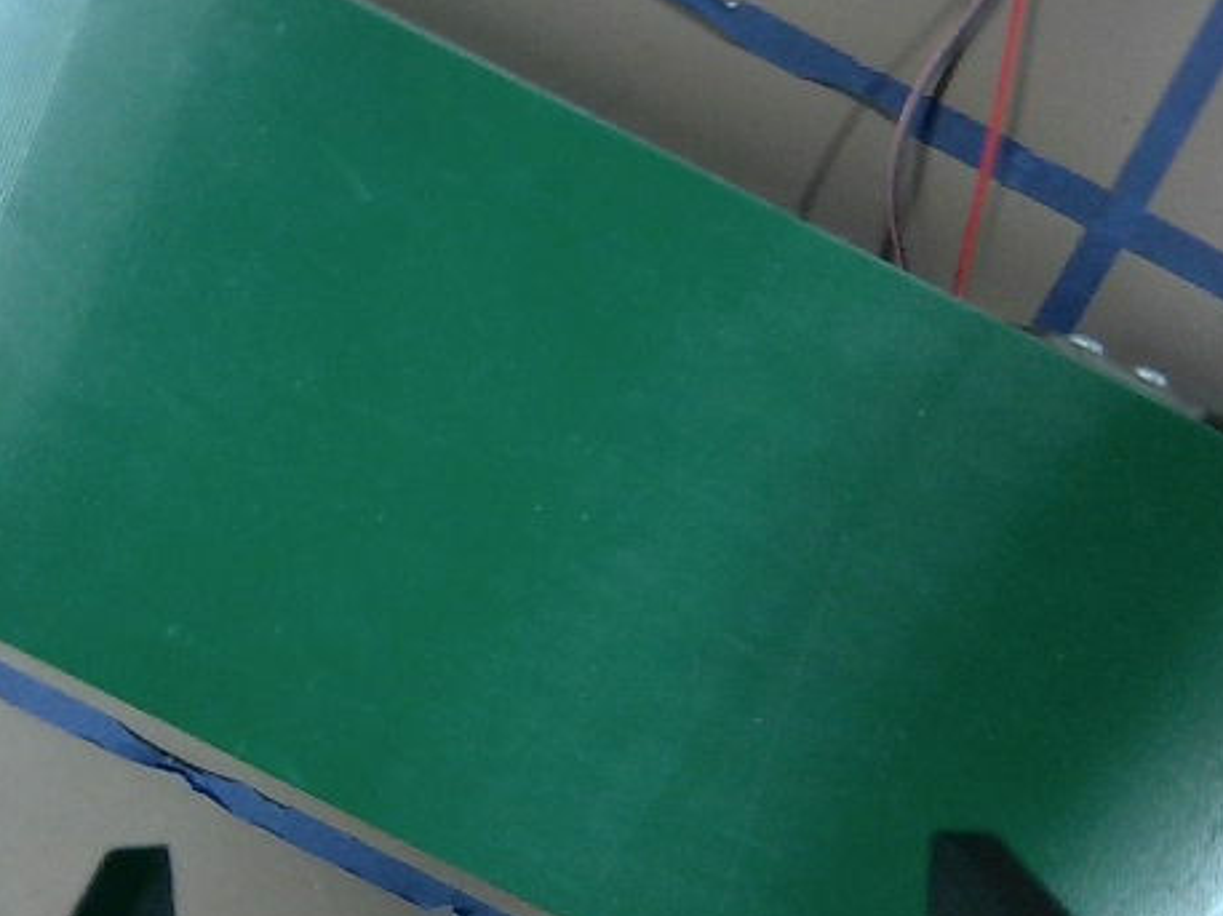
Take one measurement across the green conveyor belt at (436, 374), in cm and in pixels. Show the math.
Physical span ≈ 14.4 cm
Edge pixels: (248, 756), (567, 109)
Span in pixels = sqrt((567 - 248)^2 + (756 - 109)^2) = 721 px
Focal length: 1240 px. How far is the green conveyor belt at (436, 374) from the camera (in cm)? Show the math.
Distance = focal length * physical span / span in pixels = 1240 * 14.4 / 721 = 24.8 cm
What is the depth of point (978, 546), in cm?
24.2
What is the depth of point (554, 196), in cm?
23.2
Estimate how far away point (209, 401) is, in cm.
24.5
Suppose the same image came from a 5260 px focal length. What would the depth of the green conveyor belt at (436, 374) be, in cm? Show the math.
Distance = focal length * physical span / span in pixels = 5260 * 14.4 / 721 = 105.1 cm
